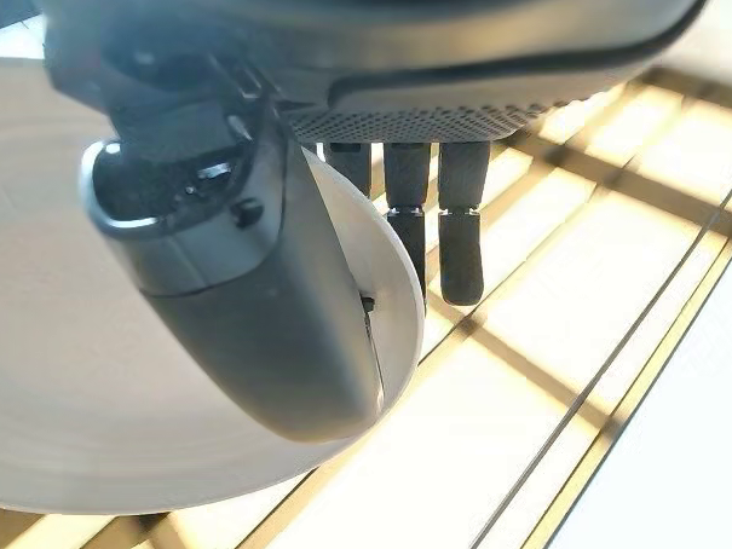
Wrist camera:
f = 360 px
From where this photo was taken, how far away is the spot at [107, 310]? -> Its depth is about 0.136 m.
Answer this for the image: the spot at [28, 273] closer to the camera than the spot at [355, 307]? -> no
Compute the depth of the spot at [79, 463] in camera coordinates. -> Its depth is about 0.153 m.
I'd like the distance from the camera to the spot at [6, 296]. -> 0.125 m or so.
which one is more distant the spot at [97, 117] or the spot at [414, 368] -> That would be the spot at [414, 368].
